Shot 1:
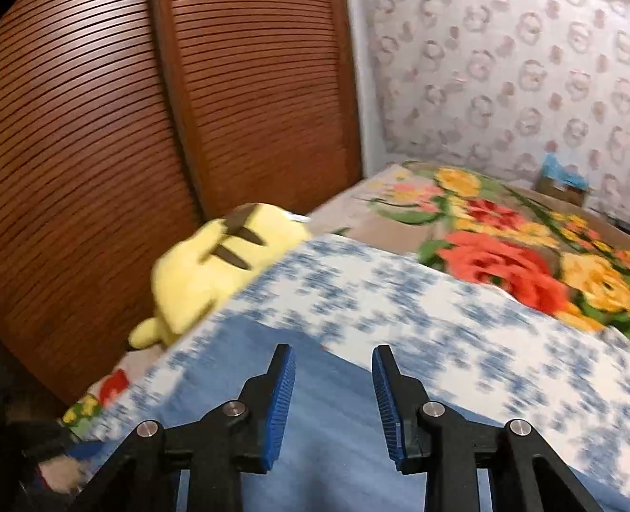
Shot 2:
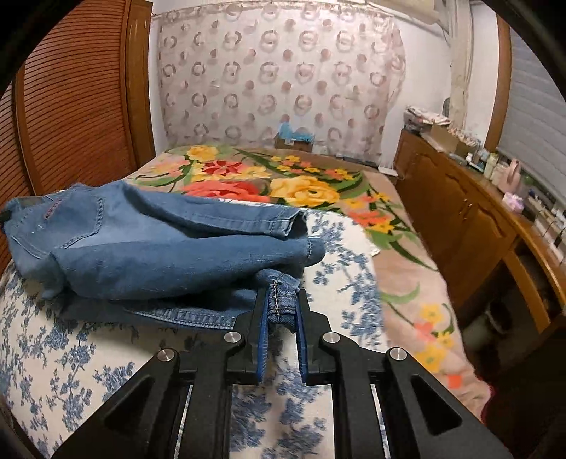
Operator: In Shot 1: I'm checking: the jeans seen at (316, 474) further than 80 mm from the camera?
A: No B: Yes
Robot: B: Yes
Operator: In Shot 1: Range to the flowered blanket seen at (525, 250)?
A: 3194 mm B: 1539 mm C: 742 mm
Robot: C: 742 mm
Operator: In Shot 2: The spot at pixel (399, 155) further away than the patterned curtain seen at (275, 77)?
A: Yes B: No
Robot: A: Yes
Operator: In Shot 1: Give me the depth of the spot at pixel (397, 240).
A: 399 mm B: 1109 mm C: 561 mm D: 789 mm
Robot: D: 789 mm
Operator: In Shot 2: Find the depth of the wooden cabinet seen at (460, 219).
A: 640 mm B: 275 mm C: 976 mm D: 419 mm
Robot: C: 976 mm
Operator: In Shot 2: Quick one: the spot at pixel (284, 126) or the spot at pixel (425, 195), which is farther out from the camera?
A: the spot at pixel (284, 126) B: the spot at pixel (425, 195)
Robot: A: the spot at pixel (284, 126)
